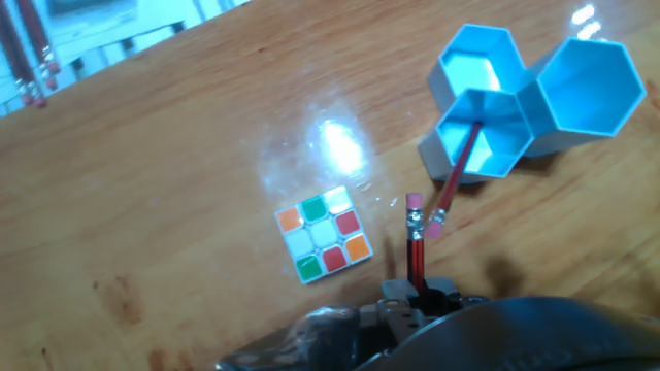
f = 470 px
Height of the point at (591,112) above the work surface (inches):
2.4
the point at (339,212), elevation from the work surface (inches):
2.2
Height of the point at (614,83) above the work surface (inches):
3.7
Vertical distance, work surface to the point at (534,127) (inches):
3.4
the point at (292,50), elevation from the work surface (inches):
0.0
